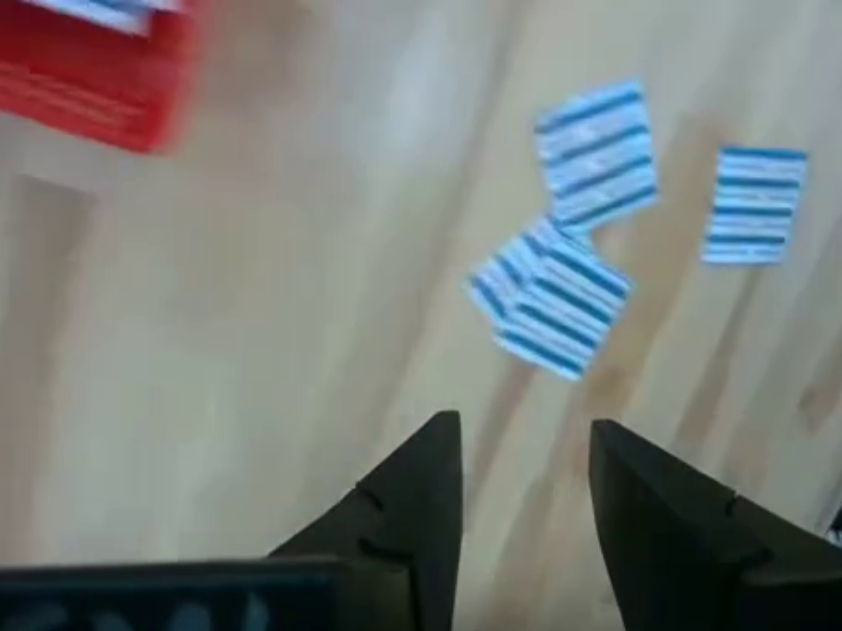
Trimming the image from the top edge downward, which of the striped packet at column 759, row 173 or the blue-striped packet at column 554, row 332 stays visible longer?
the blue-striped packet
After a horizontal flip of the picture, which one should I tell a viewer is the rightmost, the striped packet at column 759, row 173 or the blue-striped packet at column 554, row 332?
the blue-striped packet
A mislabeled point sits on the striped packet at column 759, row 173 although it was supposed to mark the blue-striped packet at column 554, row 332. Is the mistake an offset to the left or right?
right
